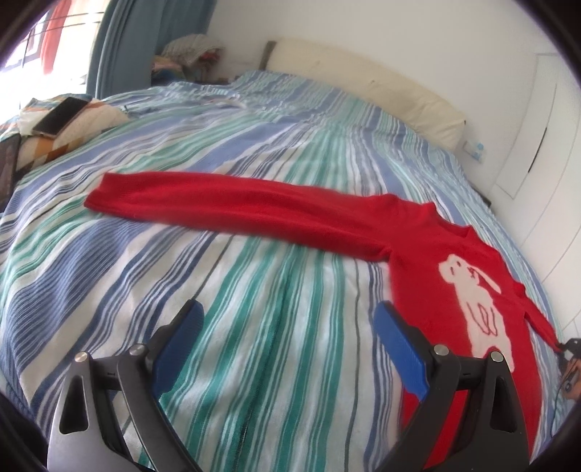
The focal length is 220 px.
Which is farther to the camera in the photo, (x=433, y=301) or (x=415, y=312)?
(x=433, y=301)

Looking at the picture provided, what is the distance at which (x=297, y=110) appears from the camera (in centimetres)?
90.2

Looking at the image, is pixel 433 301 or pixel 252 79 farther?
pixel 252 79

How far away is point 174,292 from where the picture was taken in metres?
0.13

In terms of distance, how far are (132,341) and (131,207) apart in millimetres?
134

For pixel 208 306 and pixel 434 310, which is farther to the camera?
pixel 434 310

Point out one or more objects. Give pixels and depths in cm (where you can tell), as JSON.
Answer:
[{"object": "cream headboard cushion", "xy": [367, 87], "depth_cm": 123.7}, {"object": "phone", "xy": [62, 116]}, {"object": "striped bed cover", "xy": [225, 276], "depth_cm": 15.6}, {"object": "patterned pillow", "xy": [73, 134]}, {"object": "blue curtain", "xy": [120, 44]}, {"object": "small red sweater", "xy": [429, 254], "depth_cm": 26.1}]

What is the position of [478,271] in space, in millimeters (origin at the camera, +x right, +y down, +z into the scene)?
(327, 52, 280)

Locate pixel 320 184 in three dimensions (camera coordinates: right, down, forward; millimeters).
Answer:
(48, -81, 315)

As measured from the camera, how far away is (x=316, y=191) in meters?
0.28

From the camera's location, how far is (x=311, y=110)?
1.00 metres

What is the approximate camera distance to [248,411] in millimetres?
92

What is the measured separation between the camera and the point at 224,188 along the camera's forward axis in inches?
8.86

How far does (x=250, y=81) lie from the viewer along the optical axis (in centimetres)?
123.8

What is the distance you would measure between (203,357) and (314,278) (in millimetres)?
104

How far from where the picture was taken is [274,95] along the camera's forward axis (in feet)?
3.73

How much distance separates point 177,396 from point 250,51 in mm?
2182

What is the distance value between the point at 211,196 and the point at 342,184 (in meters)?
0.21
